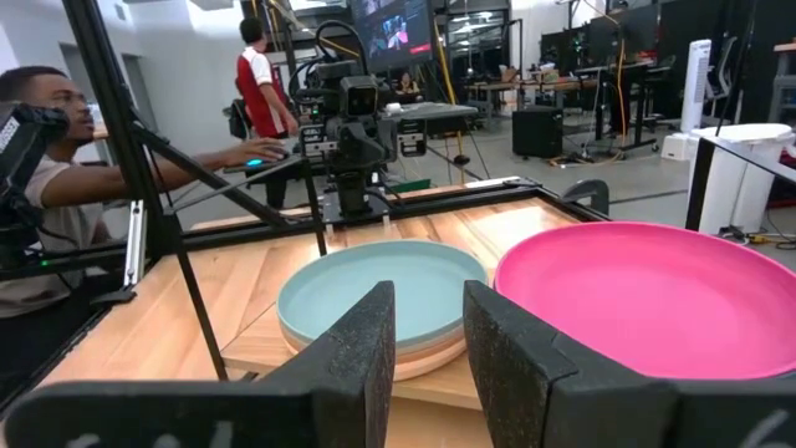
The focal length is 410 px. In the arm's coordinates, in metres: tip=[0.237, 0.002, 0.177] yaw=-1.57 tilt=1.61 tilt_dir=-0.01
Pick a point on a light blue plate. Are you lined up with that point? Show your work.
Light blue plate: pixel (429, 268)
Going straight down, the gripper lands: below the image
Gap right in the image ≈ 0.011 m
Gap up in the image ≈ 0.266 m
Image right, in the arm's axes = (cos(yaw), sin(yaw)) = (cos(-1.57), sin(-1.57)) = (0.001, -1.000)
Image up, in the arm's axes = (-sin(yaw), cos(yaw)) = (1.000, 0.001)
Move = gap right * image right + gap up * image up = 0.011 * (0.001, -1.000) + 0.266 * (1.000, 0.001) = (0.266, -0.011) m
Target = tip + move = (0.237, 0.002) + (0.266, -0.011) = (0.503, -0.009) m
Length of the move = sqrt(0.266^2 + (-0.011)^2) = 0.266 m
Lined up (within 0.02 m)? 0.266 >= 0.02, so no
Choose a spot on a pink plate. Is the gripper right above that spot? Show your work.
Pink plate: pixel (664, 296)
Going straight down, the gripper lands: below the image
Gap right in the image ≈ 0.185 m
Gap up in the image ≈ 0.177 m
Image right, in the arm's axes = (cos(yaw), sin(yaw)) = (cos(-1.57), sin(-1.57)) = (0.001, -1.000)
Image up, in the arm's axes = (-sin(yaw), cos(yaw)) = (1.000, 0.001)
Move = gap right * image right + gap up * image up = 0.185 * (0.001, -1.000) + 0.177 * (1.000, 0.001) = (0.177, -0.185) m
Target = tip + move = (0.237, 0.002) + (0.177, -0.185) = (0.414, -0.183) m
Length of the move = sqrt(0.177^2 + (-0.185)^2) = 0.256 m
Lined up (within 0.02 m)? 0.256 >= 0.02, so no
